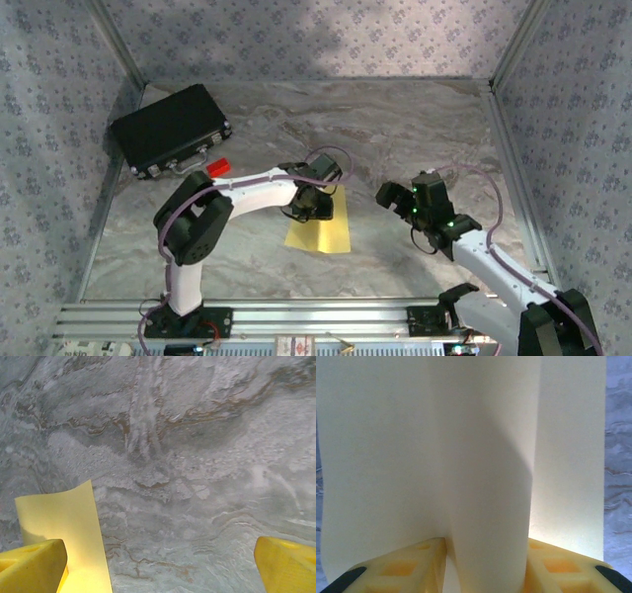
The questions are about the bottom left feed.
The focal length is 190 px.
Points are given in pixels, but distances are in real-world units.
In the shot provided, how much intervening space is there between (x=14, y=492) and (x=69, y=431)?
0.171 meters

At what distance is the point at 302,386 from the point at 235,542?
12.4cm

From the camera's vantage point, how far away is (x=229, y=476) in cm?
15.6

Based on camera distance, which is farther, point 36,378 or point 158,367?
point 36,378

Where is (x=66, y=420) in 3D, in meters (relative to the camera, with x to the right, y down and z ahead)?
(-0.137, -0.081, 0.285)

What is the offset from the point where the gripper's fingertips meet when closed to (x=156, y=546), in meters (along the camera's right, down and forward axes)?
(-0.003, 0.032, 0.089)

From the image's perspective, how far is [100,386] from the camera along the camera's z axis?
254mm

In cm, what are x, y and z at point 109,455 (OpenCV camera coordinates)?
(-5.9, -2.3, 22.9)

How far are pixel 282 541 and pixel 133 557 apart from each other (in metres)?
0.146

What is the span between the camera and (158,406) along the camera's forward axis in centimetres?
20.1

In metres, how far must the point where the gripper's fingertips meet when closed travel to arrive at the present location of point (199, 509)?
0.080

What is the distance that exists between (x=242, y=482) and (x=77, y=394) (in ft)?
0.834

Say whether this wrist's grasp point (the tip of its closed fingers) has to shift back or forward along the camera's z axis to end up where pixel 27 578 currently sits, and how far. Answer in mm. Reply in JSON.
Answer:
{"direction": "back", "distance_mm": 24}

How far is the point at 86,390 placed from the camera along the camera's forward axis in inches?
10.55

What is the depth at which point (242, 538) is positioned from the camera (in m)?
0.145

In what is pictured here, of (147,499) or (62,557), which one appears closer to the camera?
(62,557)

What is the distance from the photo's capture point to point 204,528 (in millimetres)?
161

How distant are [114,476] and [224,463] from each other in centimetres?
12.1

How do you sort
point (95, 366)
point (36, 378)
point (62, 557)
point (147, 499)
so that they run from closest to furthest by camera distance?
point (62, 557)
point (147, 499)
point (95, 366)
point (36, 378)

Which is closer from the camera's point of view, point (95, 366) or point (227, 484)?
point (227, 484)

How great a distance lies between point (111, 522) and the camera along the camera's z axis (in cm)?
21.4

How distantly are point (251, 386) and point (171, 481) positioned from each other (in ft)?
0.340

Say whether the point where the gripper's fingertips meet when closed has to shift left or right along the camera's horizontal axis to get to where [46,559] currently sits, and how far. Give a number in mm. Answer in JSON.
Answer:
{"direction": "left", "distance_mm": 48}

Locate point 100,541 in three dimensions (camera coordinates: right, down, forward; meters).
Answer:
(-0.067, 0.077, 0.220)

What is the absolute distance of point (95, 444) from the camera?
0.244 m

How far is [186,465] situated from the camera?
177mm

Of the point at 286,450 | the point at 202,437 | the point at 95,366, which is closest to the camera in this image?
the point at 286,450
